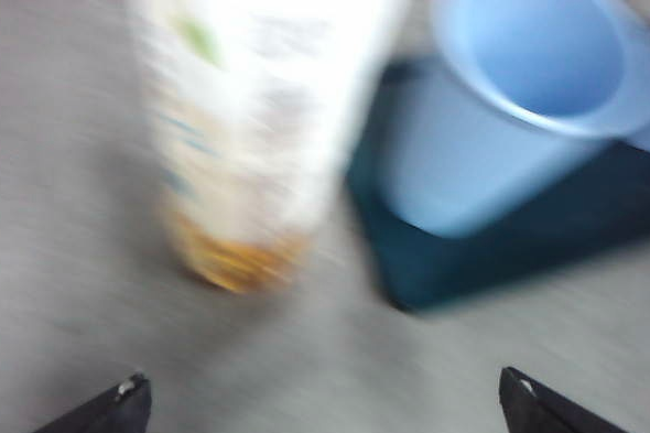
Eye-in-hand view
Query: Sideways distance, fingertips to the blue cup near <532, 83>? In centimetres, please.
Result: 9.7 centimetres right
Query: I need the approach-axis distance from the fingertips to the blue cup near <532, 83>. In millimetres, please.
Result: 150 millimetres
